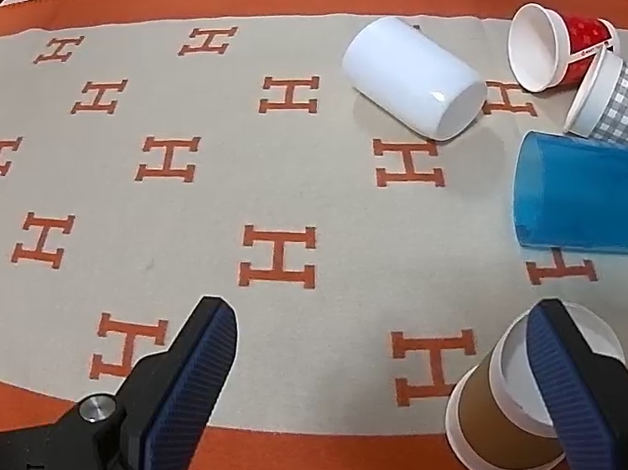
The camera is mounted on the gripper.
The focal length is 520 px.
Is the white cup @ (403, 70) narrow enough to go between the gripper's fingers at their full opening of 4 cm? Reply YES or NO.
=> NO
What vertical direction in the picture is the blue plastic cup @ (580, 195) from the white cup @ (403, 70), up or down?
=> down
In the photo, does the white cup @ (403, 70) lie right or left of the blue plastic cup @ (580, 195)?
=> left
